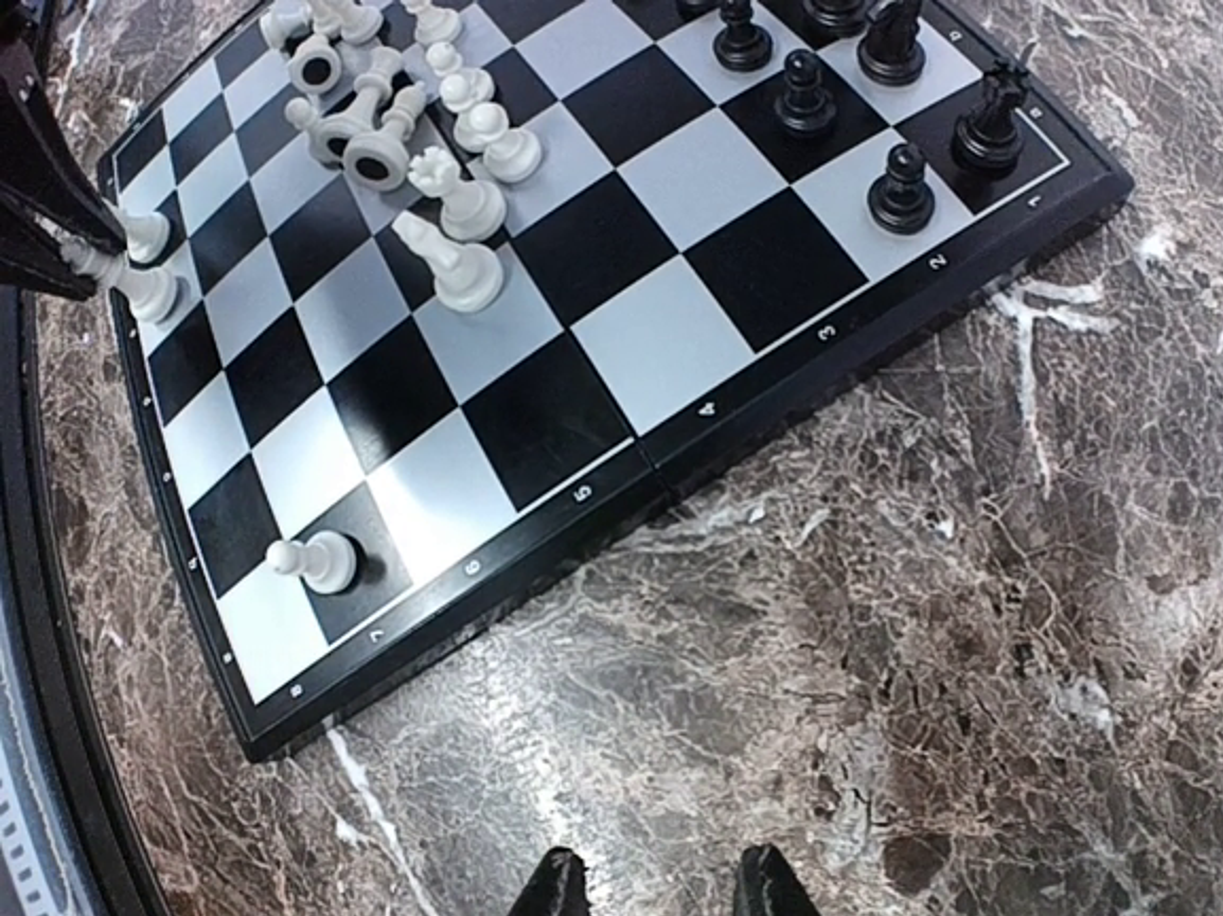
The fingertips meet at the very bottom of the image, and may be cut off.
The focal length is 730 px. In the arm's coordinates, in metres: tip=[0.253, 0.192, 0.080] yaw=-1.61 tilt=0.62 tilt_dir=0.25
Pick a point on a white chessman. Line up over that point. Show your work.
White chessman: at (473, 202)
Going straight down, the gripper lands at: (723, 775)
Gap right in the image ~ -0.056 m
Gap up in the image ~ 0.139 m
Image right, in the arm's axes = (cos(yaw), sin(yaw)) = (cos(-1.61), sin(-1.61)) = (-0.039, -0.999)
Image up, in the arm's axes = (-sin(yaw), cos(yaw)) = (0.999, -0.039)
Move = gap right * image right + gap up * image up = -0.056 * (-0.039, -0.999) + 0.139 * (0.999, -0.039) = (0.141, 0.051) m
Target = tip + move = (0.253, 0.192) + (0.141, 0.051) = (0.394, 0.243) m
Distance to move = sqrt(0.141**2 + 0.051**2) = 0.150 m
Lined up already (within 0.02 m)? 0.150 >= 0.02, so no
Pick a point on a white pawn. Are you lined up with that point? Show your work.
White pawn: at (327, 560)
Going straight down, the gripper lands at: (723, 775)
Gap right in the image ~ -0.093 m
Gap up in the image ~ 0.050 m
Image right, in the arm's axes = (cos(yaw), sin(yaw)) = (cos(-1.61), sin(-1.61)) = (-0.039, -0.999)
Image up, in the arm's axes = (-sin(yaw), cos(yaw)) = (0.999, -0.039)
Move = gap right * image right + gap up * image up = -0.093 * (-0.039, -0.999) + 0.050 * (0.999, -0.039) = (0.054, 0.091) m
Target = tip + move = (0.253, 0.192) + (0.054, 0.091) = (0.307, 0.283) m
Distance to move = sqrt(0.054**2 + 0.091**2) = 0.106 m
Lined up (within 0.02 m)? 0.106 >= 0.02, so no
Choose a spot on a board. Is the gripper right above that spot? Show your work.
Board: at (704, 285)
Going straight down, the gripper lands at: (723, 775)
Gap right in the image ~ 0.000 m
Gap up in the image ~ 0.113 m
Image right, in the arm's axes = (cos(yaw), sin(yaw)) = (cos(-1.61), sin(-1.61)) = (-0.039, -0.999)
Image up, in the arm's axes = (-sin(yaw), cos(yaw)) = (0.999, -0.039)
Move = gap right * image right + gap up * image up = 0.000 * (-0.039, -0.999) + 0.113 * (0.999, -0.039) = (0.113, -0.004) m
Target = tip + move = (0.253, 0.192) + (0.113, -0.004) = (0.366, 0.188) m
Distance to move = sqrt(0.113**2 + (-0.004)**2) = 0.113 m
Lined up (within 0.02 m)? 0.113 >= 0.02, so no
